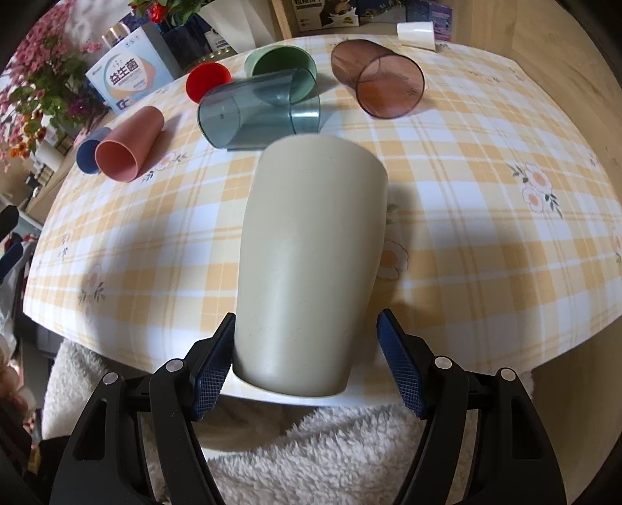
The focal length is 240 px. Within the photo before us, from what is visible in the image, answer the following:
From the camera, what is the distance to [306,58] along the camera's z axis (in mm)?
185

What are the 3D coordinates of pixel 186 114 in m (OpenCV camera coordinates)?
(-0.180, -0.215, 0.278)

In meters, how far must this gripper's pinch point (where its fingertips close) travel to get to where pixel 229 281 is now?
0.062

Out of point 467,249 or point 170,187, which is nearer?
point 467,249

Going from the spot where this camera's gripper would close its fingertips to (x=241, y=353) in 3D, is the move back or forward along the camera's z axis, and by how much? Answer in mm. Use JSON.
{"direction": "back", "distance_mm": 40}

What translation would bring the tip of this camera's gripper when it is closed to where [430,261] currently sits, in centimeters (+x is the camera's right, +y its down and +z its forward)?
(7.5, -3.4, 0.5)

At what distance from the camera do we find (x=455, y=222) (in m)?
0.140

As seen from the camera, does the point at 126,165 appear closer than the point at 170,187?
No

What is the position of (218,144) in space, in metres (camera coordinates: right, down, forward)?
(-0.081, -0.103, 0.191)

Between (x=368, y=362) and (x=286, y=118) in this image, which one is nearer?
(x=368, y=362)

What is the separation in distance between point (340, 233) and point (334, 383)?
60 mm

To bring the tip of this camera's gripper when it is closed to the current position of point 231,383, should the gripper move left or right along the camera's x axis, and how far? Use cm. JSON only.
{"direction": "left", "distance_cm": 4.8}

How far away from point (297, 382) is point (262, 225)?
0.205ft

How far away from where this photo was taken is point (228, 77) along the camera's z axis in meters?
0.252

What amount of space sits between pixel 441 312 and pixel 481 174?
0.124 meters

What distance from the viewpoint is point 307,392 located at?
0.084 metres

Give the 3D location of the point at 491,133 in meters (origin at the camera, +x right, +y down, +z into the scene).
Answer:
(0.190, -0.128, 0.166)

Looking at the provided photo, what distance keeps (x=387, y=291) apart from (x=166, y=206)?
205 millimetres

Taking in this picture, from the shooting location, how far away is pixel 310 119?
188 millimetres

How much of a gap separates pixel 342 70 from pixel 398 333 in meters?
0.230

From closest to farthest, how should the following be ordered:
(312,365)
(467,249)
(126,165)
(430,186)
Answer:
1. (312,365)
2. (467,249)
3. (430,186)
4. (126,165)

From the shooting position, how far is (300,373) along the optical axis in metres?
0.084

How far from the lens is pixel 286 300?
0.085m

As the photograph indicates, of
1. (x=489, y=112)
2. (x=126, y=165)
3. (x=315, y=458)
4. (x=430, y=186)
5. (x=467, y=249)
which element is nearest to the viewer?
(x=315, y=458)

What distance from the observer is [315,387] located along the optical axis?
0.084m

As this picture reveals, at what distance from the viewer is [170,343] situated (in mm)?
145

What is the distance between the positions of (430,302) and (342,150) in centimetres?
9.6
